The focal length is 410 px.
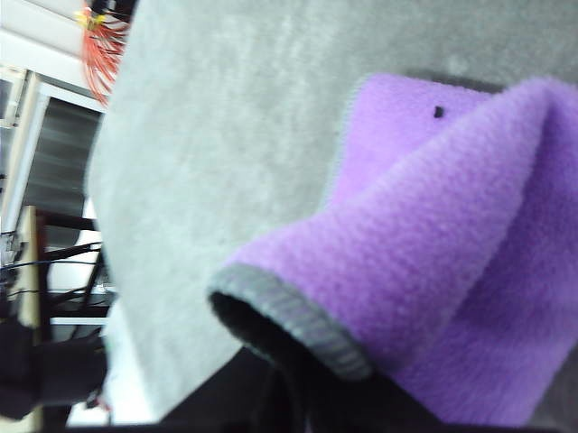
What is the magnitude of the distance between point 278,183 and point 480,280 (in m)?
0.152

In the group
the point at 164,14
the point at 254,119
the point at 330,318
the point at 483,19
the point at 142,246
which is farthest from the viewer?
the point at 164,14

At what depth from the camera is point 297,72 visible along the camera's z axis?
0.838 ft

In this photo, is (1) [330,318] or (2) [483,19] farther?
(2) [483,19]

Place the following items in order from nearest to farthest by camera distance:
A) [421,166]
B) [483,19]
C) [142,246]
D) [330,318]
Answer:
[330,318] < [421,166] < [483,19] < [142,246]

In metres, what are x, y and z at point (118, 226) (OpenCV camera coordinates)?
(-0.213, 0.014, 0.490)

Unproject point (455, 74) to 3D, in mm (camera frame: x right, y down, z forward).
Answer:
(64, -57, 166)

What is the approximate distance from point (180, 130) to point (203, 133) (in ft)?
0.182

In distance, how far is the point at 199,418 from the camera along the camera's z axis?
6.7 centimetres

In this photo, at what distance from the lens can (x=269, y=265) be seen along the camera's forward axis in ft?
0.262

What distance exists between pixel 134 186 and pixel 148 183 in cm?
4.6

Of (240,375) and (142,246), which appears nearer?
(240,375)

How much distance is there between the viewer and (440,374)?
0.366 ft

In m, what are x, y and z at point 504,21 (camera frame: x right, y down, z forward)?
(0.078, -0.073, 0.154)

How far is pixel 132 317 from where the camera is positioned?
40.0cm

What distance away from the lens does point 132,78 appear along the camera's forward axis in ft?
1.845

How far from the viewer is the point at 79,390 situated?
408mm

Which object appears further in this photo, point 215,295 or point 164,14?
point 164,14

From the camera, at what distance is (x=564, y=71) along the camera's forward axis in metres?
0.133

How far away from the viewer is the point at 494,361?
11.4 centimetres

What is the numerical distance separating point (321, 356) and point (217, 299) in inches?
0.98

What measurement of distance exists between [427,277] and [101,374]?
0.432m

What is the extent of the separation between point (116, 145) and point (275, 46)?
1.223ft
